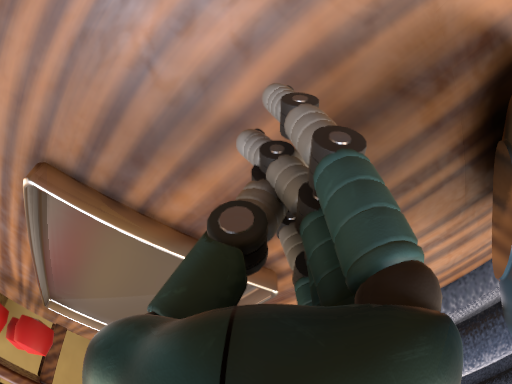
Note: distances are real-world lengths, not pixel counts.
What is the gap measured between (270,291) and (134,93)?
0.892ft

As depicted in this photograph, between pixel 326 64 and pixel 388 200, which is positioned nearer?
pixel 388 200

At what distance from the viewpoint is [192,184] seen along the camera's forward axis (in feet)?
0.823

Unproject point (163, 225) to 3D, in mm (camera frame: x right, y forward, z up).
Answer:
(-104, 285, -38)

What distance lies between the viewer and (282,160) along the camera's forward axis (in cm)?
11.0

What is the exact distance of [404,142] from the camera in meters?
0.213

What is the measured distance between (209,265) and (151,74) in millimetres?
160

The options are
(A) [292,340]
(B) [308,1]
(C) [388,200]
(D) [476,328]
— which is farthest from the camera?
(D) [476,328]

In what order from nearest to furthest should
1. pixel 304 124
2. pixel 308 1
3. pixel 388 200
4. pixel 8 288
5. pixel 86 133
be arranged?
pixel 388 200 < pixel 304 124 < pixel 308 1 < pixel 86 133 < pixel 8 288

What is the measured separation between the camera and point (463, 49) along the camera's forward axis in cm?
14.8

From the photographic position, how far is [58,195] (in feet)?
0.718

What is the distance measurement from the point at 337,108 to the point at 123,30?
174mm

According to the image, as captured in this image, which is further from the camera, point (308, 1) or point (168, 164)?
point (168, 164)

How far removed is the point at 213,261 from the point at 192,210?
0.653 feet

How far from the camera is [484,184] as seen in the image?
0.243 meters

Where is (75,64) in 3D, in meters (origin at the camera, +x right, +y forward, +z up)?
(-0.147, 0.165, 0.104)

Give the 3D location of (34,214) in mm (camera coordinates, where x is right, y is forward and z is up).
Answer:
(-285, 259, -29)

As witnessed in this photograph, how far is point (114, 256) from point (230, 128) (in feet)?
0.846

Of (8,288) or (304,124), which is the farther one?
(8,288)

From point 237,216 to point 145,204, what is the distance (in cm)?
20.6

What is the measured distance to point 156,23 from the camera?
15.1 centimetres

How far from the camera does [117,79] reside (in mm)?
178

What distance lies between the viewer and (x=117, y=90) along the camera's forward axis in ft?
0.605
